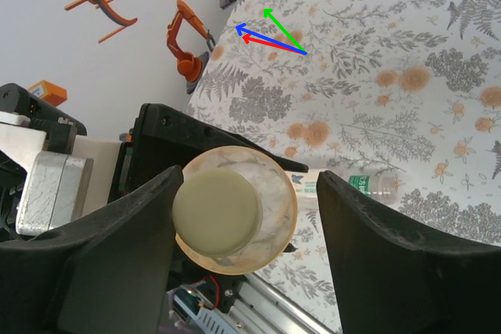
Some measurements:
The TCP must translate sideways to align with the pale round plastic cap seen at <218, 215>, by 1.0 cm left.
